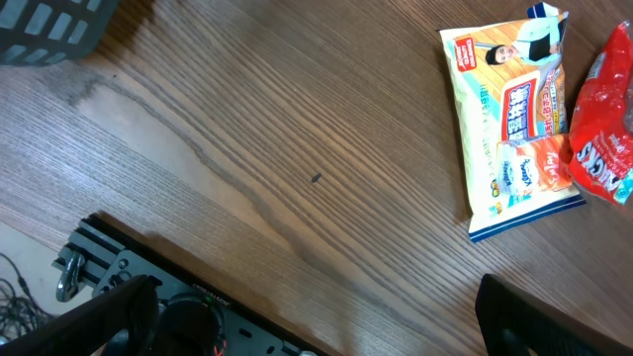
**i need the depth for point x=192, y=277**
0.33 metres

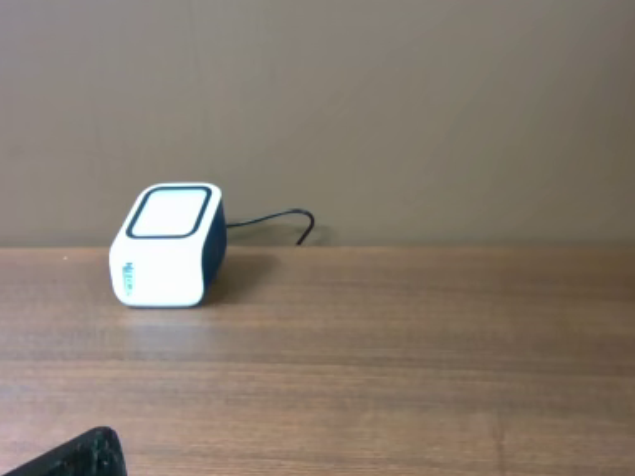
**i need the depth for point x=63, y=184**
0.67 metres

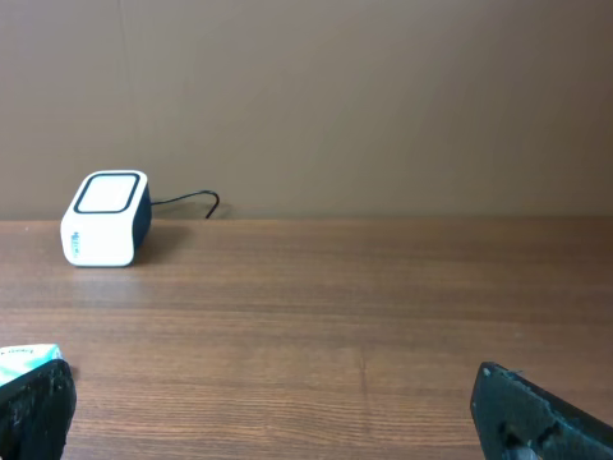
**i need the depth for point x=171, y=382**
0.33 metres

